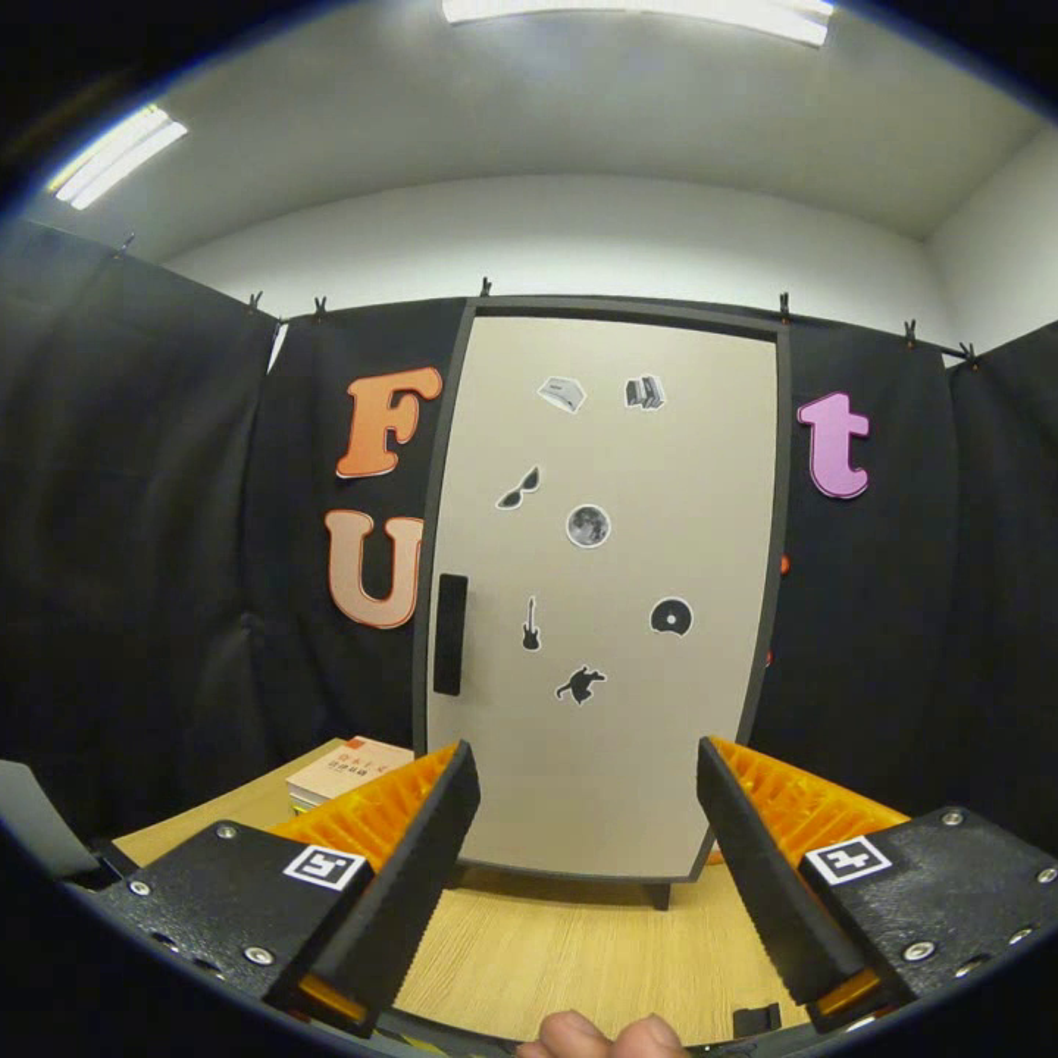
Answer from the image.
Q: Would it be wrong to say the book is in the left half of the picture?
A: no
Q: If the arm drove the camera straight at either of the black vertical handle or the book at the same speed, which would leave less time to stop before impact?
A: the black vertical handle
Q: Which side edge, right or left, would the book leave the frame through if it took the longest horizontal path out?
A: right
